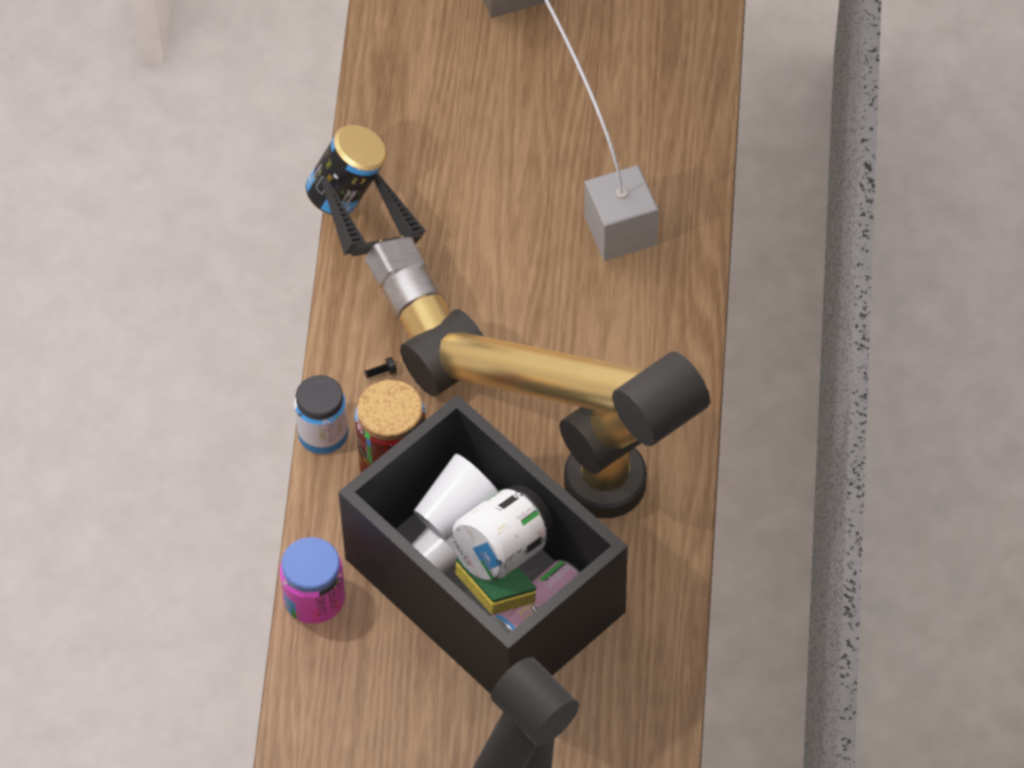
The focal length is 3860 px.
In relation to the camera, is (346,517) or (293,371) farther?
(293,371)

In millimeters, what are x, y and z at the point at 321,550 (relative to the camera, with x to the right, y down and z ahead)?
(-235, 205, 4757)

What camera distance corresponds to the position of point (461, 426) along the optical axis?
189.07 inches

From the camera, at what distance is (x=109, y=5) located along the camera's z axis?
632.7cm

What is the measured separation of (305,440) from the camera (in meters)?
4.917

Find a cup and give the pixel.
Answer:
(453, 496)

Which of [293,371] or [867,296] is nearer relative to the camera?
[867,296]

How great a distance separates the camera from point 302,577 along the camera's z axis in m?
4.738

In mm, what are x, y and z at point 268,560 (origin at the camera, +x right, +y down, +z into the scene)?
(-365, 264, 5780)

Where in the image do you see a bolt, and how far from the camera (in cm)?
[382,368], 498.8 cm

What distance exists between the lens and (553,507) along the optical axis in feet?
15.540

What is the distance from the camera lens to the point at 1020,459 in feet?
19.212

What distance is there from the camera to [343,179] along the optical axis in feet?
16.495

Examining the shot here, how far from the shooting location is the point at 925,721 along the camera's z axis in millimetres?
5626

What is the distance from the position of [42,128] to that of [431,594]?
1.776 metres

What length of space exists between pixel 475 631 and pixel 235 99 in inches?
70.56

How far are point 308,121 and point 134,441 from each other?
2.119 ft

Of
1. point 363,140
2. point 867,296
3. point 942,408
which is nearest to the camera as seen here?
point 867,296

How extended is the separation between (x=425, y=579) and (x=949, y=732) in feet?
4.041
